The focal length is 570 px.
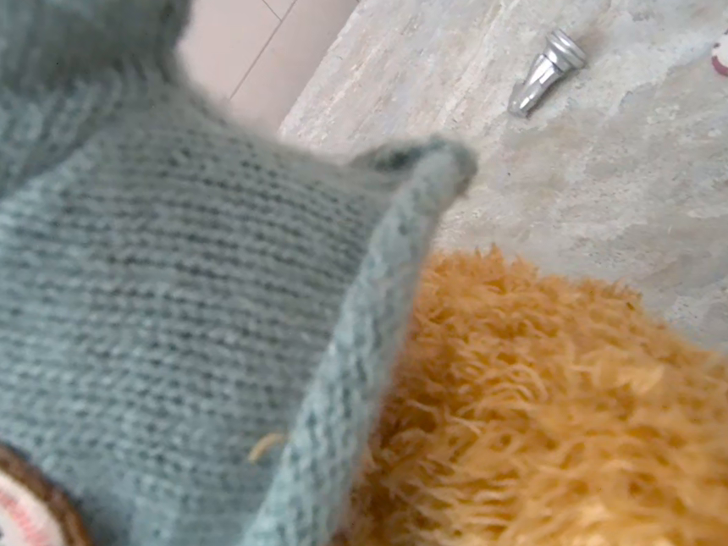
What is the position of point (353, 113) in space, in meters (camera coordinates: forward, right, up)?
(0.555, -0.015, 0.143)

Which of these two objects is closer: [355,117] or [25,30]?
[25,30]

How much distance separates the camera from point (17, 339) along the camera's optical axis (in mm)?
59

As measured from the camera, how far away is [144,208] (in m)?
0.062

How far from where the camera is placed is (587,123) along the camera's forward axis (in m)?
0.363

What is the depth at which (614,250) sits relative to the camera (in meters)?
0.309

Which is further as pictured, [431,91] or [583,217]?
[431,91]

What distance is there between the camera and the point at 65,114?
0.057m

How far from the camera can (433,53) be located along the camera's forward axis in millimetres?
518

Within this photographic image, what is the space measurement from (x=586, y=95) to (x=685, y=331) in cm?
16.6

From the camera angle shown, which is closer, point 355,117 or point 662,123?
point 662,123

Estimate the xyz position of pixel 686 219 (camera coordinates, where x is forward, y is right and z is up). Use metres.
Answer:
(0.295, 0.149, 0.023)

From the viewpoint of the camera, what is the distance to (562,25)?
0.427 meters

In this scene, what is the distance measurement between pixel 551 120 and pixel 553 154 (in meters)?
0.029

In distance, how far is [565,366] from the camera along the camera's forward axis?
0.292 ft

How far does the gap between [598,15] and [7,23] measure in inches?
16.79
